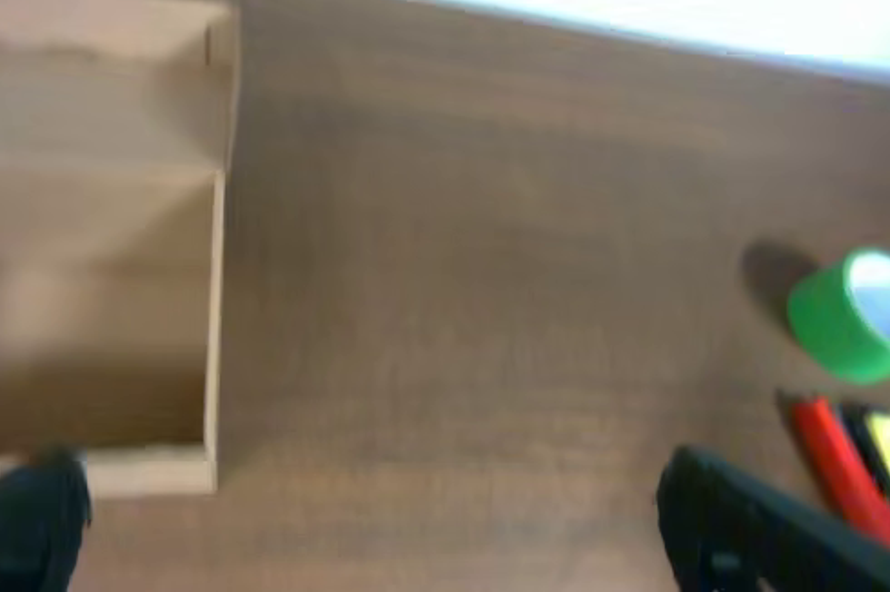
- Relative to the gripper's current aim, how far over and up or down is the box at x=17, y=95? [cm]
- Left: 21 cm, up: 1 cm.
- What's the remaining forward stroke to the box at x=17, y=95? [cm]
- 27 cm.
